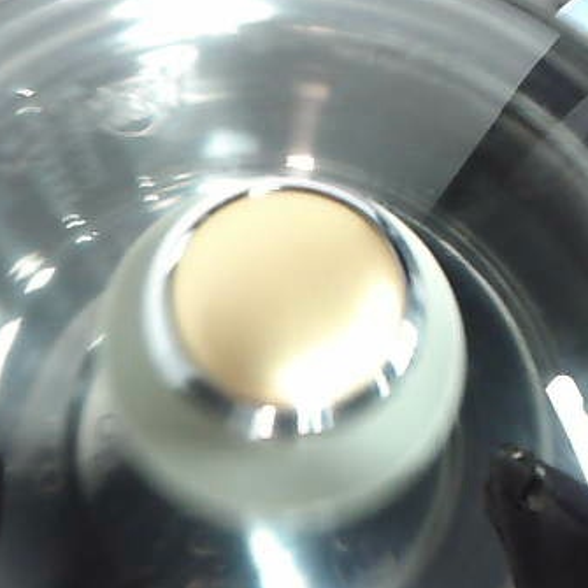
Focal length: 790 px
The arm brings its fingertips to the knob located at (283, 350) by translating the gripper 0.5 cm right, 2.2 cm up and 0.2 cm forward.
